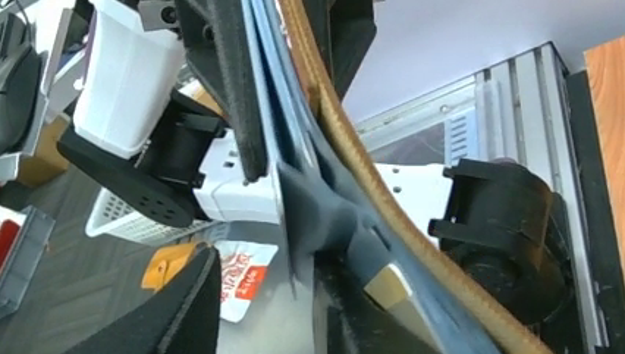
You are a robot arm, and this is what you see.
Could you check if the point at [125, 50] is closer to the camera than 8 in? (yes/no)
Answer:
no
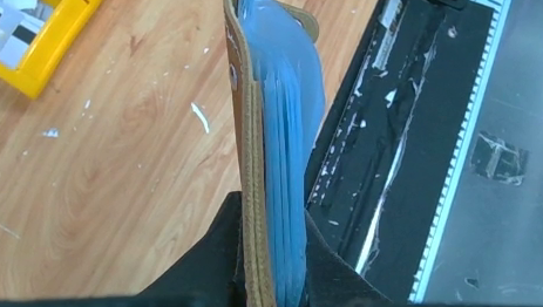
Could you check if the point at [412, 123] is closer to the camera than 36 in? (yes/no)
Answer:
yes
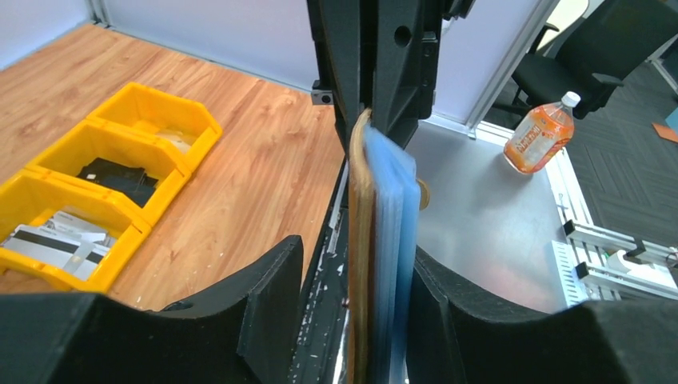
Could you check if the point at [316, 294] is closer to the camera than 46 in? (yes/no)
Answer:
yes
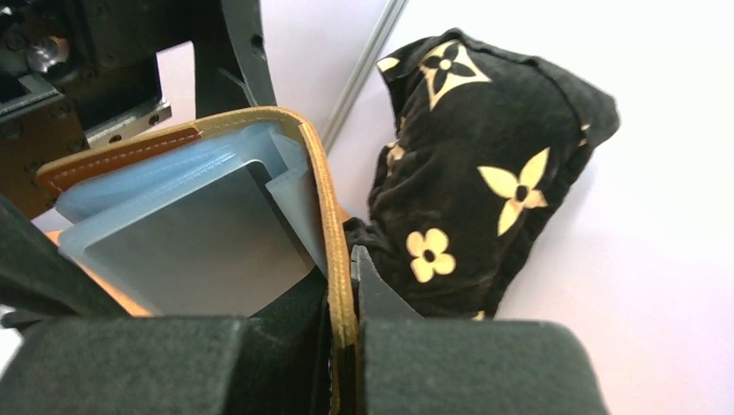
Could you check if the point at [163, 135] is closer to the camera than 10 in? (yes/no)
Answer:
yes
